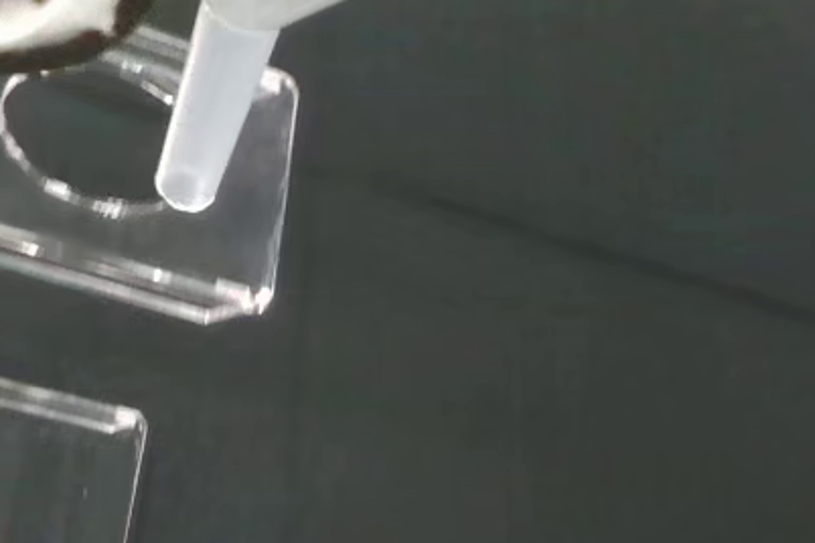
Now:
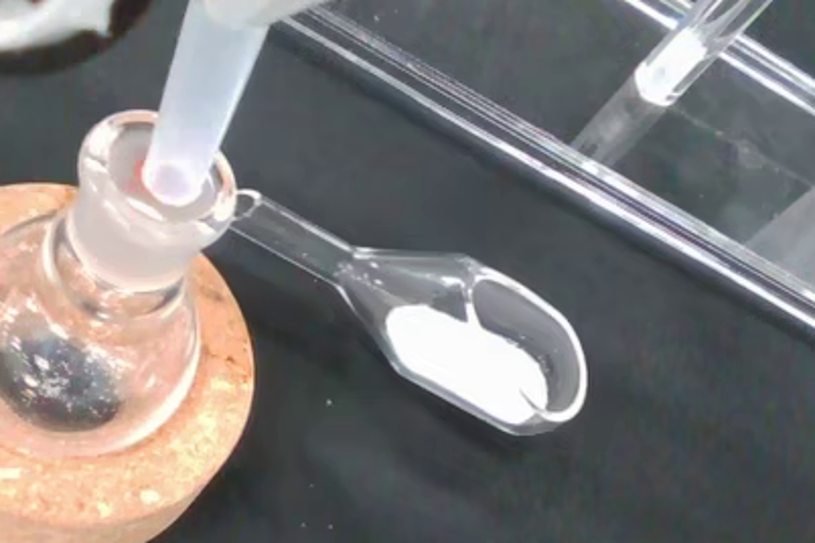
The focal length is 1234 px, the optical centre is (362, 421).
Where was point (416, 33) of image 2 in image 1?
out of view
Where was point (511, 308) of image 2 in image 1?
out of view
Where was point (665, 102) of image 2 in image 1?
out of view
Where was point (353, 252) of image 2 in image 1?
out of view
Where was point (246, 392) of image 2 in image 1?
out of view
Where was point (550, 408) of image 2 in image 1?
out of view
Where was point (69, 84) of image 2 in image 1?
out of view
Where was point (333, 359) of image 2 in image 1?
out of view
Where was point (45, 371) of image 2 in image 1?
out of view
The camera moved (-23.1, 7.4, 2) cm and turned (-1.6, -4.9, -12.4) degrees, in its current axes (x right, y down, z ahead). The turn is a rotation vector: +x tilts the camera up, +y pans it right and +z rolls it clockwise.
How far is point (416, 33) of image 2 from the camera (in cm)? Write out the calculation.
In image 1: out of view, so can't triangulate
Estimated depth ≈ 37.7 cm
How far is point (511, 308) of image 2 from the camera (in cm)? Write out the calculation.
In image 1: out of view, so can't triangulate
Estimated depth ≈ 32.4 cm
